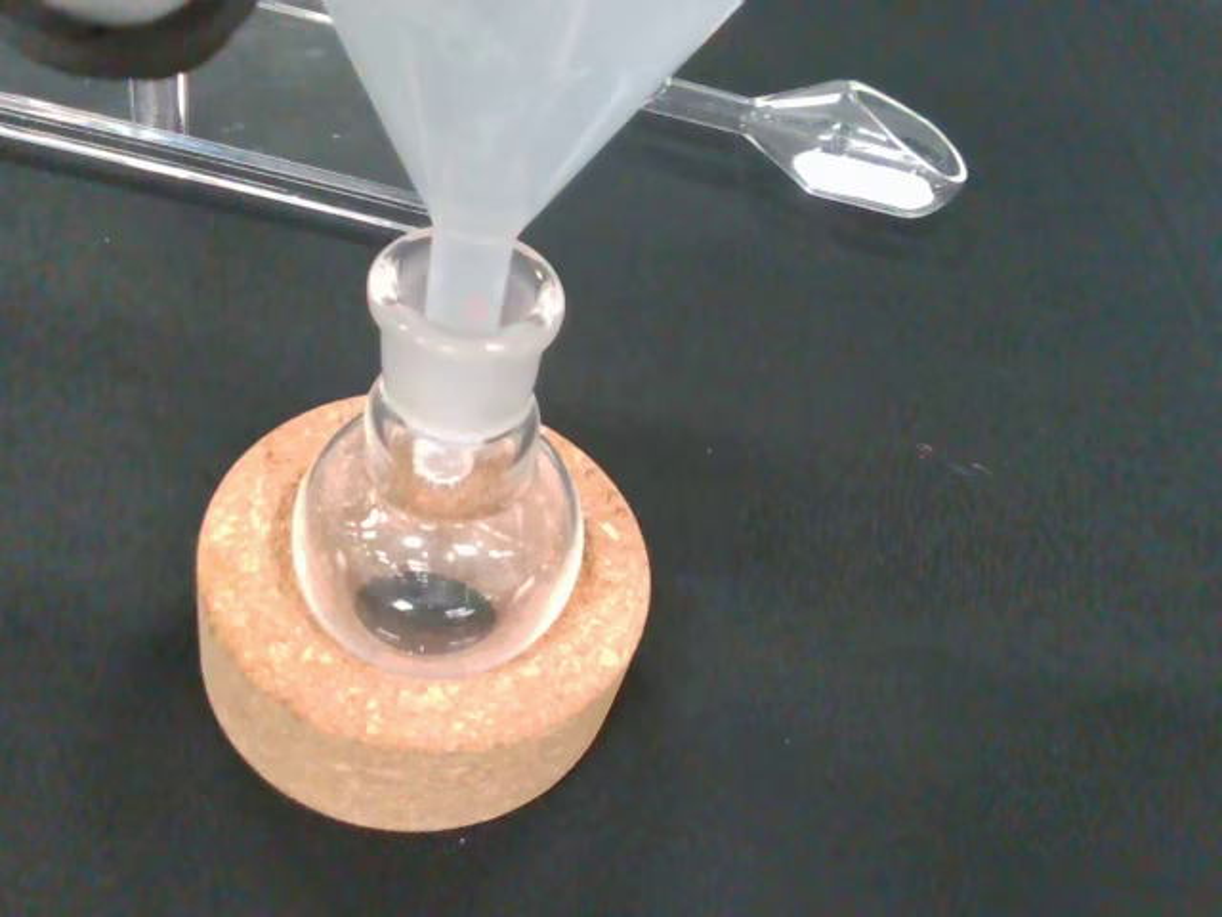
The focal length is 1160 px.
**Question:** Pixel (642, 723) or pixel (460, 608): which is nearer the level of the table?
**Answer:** pixel (642, 723)

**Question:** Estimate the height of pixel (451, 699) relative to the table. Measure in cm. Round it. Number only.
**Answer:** 3

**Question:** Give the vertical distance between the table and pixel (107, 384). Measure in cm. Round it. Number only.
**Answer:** 0

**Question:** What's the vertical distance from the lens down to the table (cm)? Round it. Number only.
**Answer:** 20

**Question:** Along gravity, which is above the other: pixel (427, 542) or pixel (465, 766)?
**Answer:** pixel (427, 542)

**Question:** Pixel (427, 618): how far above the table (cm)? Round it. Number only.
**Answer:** 4

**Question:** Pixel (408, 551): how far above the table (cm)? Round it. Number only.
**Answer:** 5

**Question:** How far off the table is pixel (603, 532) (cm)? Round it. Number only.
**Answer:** 3

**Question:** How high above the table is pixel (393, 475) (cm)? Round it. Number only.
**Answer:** 6

